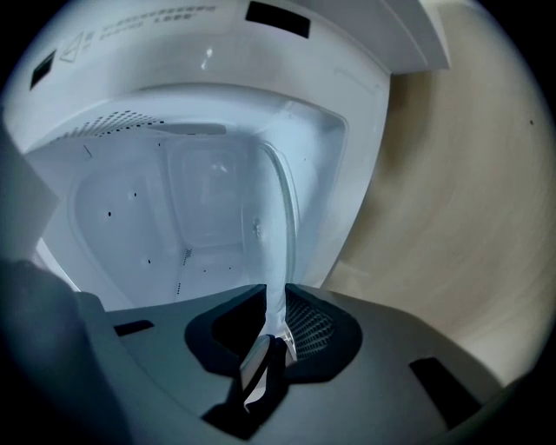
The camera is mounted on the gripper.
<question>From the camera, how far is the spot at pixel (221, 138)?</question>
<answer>Around 221 millimeters.</answer>
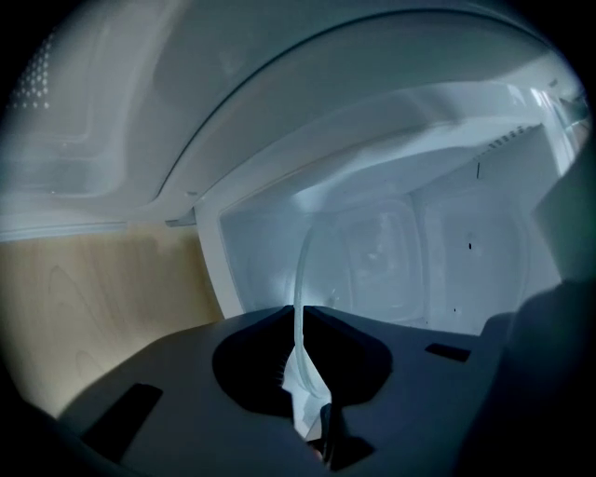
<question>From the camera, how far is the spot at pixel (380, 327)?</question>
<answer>Around 61 millimeters.</answer>
